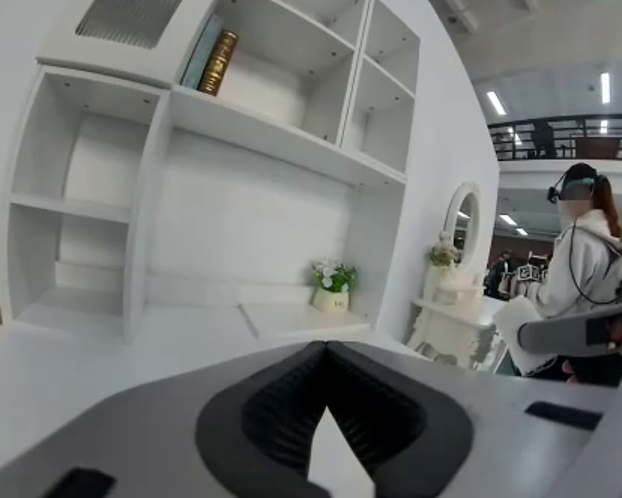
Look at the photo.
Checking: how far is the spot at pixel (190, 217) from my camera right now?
610 mm
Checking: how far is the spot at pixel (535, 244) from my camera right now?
4741 mm
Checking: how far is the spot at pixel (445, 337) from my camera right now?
1087 mm
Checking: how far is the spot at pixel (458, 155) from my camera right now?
1307 mm
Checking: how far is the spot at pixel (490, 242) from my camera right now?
1916 mm
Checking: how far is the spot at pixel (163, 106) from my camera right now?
332 mm
